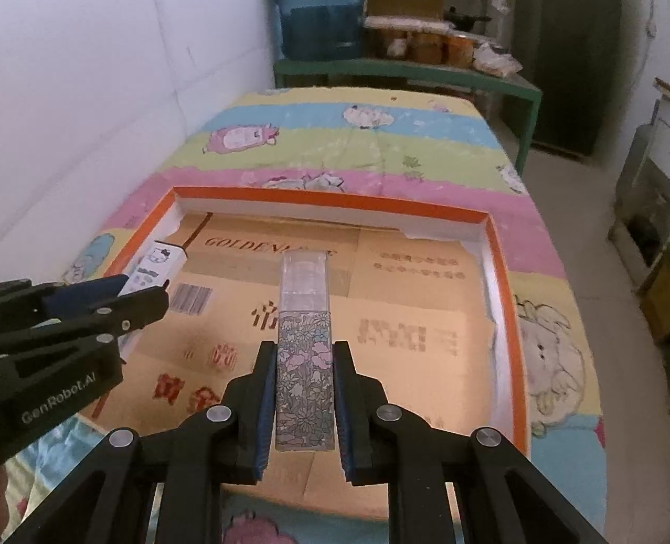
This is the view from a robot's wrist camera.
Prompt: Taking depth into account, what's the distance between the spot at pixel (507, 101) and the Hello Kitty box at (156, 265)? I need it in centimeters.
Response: 226.8 cm

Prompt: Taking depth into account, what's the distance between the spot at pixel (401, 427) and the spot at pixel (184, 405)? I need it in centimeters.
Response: 15.5 cm

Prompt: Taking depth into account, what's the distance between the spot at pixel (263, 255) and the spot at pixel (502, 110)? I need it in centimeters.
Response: 220.9 cm

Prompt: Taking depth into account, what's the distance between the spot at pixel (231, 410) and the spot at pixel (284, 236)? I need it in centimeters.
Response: 20.9 cm

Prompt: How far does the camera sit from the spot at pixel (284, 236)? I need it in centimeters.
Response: 27.3 cm

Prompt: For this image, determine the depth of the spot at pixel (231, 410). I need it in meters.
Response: 0.076 m

